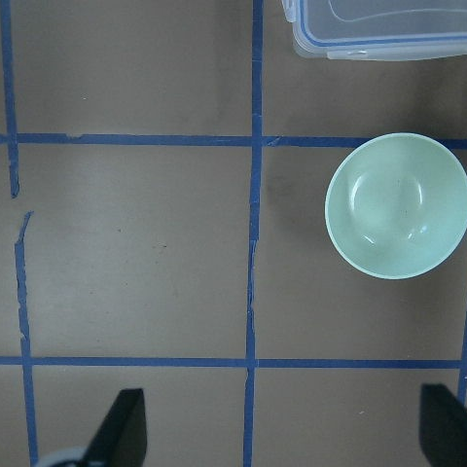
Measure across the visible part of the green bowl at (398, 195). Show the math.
Real size ≈ 13.5 cm
Edges: (345, 259), (451, 153)
Size in pixels = √((451 − 345)² + (259 − 153)²) = 150 px
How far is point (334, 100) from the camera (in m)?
0.45
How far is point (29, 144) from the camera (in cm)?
45.4
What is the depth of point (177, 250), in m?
0.47
